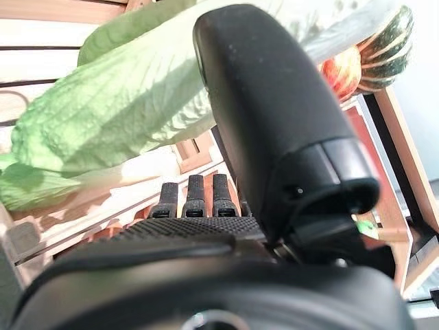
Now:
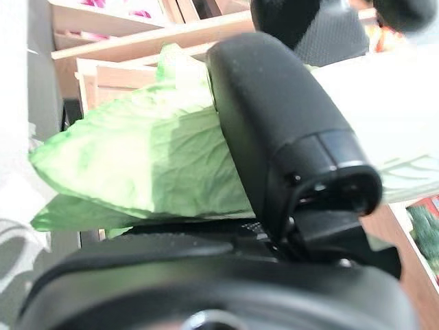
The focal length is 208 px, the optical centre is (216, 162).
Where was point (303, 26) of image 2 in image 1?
out of view
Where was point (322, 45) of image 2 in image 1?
out of view
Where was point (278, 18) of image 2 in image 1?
out of view
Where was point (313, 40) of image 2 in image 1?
out of view
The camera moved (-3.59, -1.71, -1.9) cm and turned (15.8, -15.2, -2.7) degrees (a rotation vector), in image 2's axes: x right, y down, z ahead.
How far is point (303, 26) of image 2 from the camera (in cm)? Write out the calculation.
Match in image 1: out of view, so can't triangulate
Depth ≈ 16.9 cm
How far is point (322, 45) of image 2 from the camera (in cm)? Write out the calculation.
Match in image 1: out of view, so can't triangulate
Depth ≈ 16.7 cm
